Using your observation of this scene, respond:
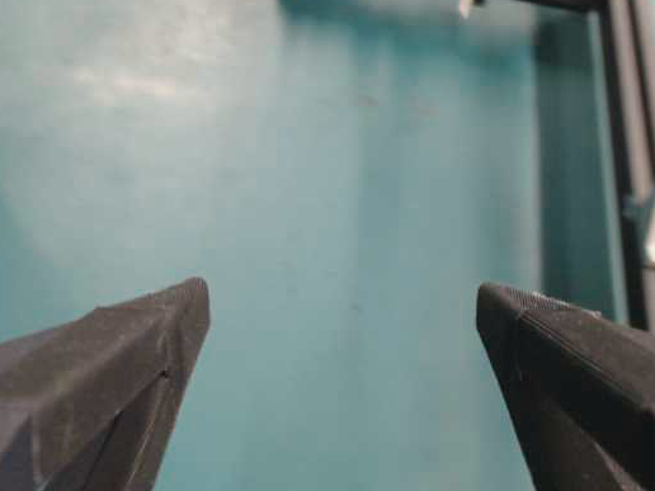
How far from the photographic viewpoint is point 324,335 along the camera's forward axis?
12.16 inches

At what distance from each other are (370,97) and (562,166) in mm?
96

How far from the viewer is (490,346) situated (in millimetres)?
156

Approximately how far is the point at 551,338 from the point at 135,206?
24.1 cm

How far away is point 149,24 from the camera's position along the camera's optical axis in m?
0.397

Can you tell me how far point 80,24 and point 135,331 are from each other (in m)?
0.297

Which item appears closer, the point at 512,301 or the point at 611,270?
the point at 512,301

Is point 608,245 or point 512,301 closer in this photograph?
point 512,301

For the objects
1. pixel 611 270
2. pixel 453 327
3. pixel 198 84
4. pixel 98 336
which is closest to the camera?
pixel 98 336

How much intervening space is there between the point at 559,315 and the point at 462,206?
226 mm

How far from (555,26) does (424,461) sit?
262mm

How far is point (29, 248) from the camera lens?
0.314 meters

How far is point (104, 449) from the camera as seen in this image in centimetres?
13.5

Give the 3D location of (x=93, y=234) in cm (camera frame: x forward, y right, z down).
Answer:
(32.2, -9.3, -0.5)

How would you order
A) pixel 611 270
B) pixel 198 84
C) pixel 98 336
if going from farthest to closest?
pixel 198 84 > pixel 611 270 > pixel 98 336

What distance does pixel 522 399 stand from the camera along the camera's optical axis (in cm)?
14.1

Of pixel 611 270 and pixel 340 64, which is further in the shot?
pixel 340 64

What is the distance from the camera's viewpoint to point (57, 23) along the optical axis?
1.280 ft

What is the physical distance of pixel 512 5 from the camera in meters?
0.441

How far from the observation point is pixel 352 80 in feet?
1.286

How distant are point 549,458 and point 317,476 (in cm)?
15.8

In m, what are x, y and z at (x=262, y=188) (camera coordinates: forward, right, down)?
(0.347, -0.028, -0.024)

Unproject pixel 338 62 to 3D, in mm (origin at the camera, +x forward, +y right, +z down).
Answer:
(398, 5, -90)
